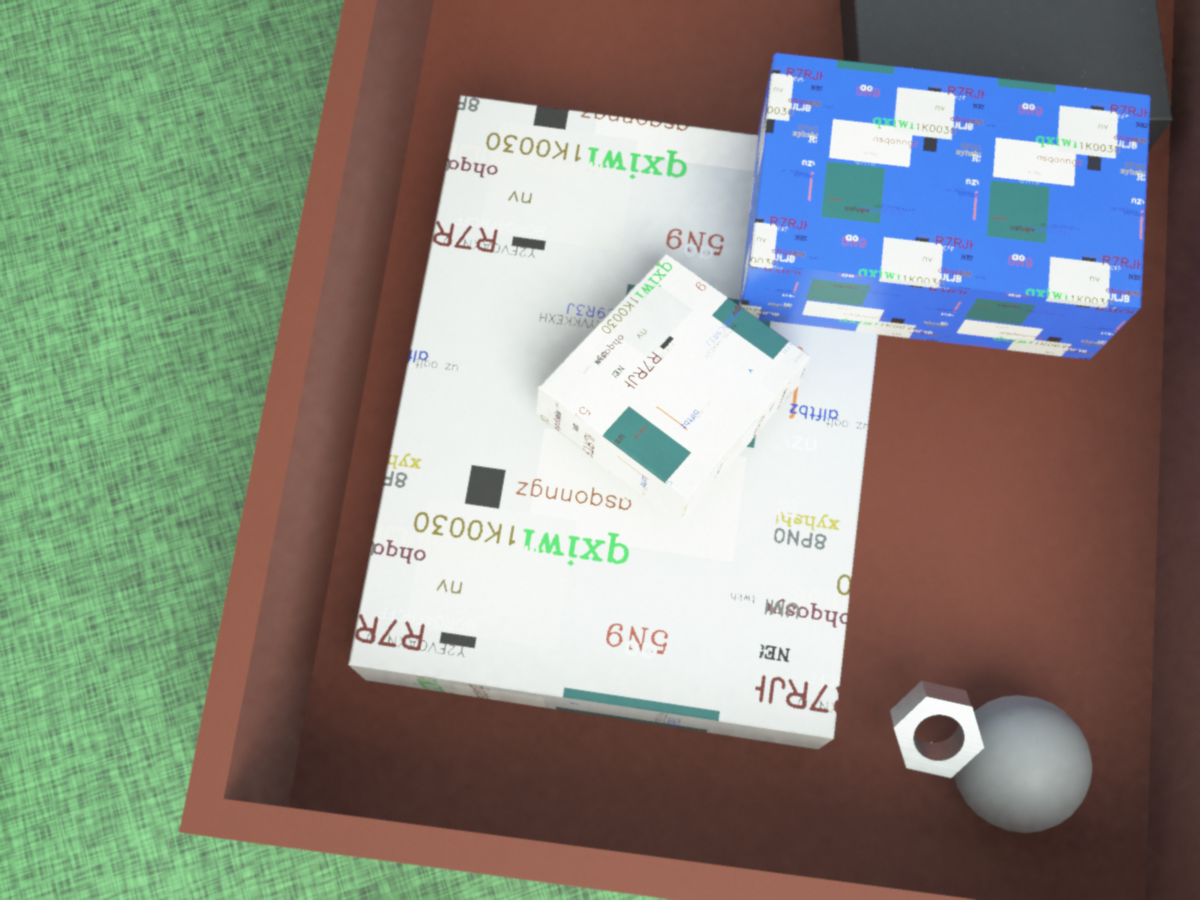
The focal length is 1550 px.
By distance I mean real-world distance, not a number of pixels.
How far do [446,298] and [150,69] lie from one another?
0.724ft

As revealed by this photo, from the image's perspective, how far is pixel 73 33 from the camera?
2.589 feet

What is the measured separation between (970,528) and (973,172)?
170 millimetres

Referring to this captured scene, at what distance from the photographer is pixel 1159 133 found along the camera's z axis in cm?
73.9

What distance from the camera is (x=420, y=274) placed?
29.48 inches

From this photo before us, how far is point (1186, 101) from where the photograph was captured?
29.43 inches

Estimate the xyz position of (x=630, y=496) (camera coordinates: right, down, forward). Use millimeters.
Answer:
(13, 20, 667)

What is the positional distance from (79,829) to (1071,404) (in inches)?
19.26

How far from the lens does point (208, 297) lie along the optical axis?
2.458ft

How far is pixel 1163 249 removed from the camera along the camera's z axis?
0.751 m

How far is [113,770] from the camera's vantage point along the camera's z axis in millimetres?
688

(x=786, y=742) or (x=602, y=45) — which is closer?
(x=786, y=742)

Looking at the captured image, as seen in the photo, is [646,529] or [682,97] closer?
[646,529]

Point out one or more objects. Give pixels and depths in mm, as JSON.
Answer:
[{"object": "ball", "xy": [1026, 765], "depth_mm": 629}]

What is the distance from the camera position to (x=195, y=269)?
2.471 ft

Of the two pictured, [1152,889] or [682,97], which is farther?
[682,97]

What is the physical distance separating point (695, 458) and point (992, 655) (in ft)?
0.583

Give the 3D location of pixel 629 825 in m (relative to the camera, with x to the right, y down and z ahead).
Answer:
(0.013, 0.164, 0.677)
